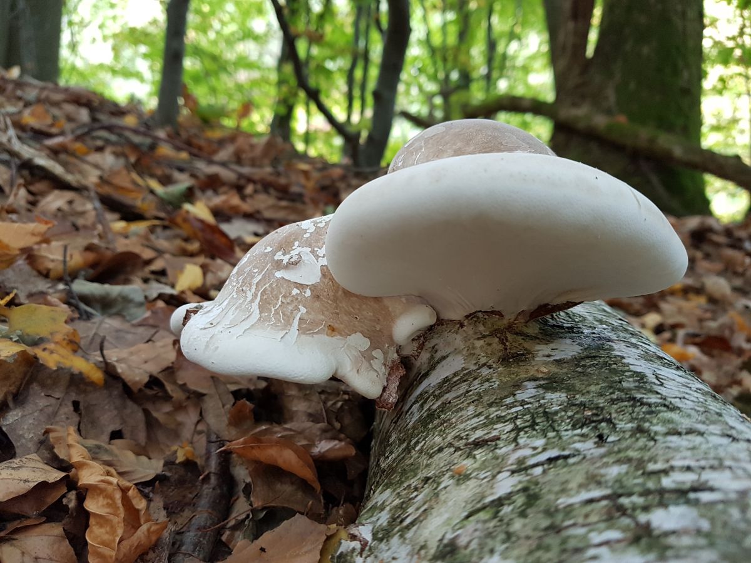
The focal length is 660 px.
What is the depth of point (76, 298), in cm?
43.2
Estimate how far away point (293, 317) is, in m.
0.303
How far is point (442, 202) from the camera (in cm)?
22.6
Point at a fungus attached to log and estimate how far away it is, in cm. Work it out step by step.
Pixel: (434, 258)
Opposite edges: (179, 333), (644, 198)
Apparent size = √((644 - 179)² + (333 - 198)²) = 484 px
Real size ≈ 20.4 cm
Distance from the camera = focal length · real size / apparent size = 660 · 20.4 / 484 = 27.8 cm
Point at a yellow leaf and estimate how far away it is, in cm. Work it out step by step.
Pixel: (67, 361)
Opposite edges: (33, 346), (104, 378)
Apparent size = √((104 - 33)² + (378 - 346)²) = 78 px
Real size ≈ 4.2 cm
Distance from the camera = focal length · real size / apparent size = 660 · 4.2 / 78 = 35.5 cm
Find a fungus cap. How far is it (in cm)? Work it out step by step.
Pixel: (503, 236)
Opposite edges: (329, 233), (680, 243)
Apparent size = √((680 - 329)² + (243 - 233)²) = 351 px
Real size ≈ 13.1 cm
Distance from the camera = focal length · real size / apparent size = 660 · 13.1 / 351 = 24.6 cm
